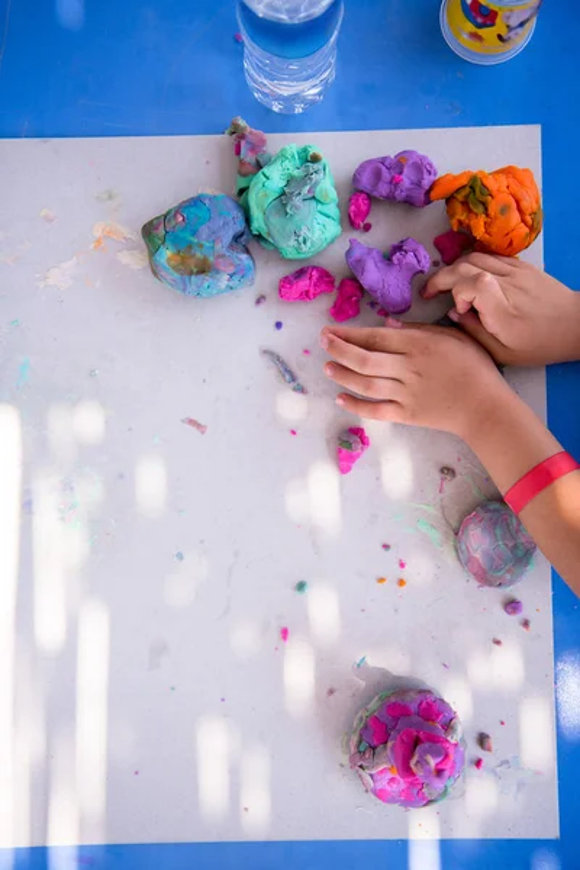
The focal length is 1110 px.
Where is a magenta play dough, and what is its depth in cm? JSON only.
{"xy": [408, 747], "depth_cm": 72.3}
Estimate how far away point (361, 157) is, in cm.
79.2
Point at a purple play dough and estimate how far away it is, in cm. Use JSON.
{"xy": [398, 177], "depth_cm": 76.6}
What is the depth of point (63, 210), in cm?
79.4
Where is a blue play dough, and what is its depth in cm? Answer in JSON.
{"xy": [200, 247], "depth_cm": 75.4}
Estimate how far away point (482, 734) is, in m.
0.773
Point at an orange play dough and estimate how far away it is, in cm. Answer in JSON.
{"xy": [493, 208], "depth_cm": 73.7}
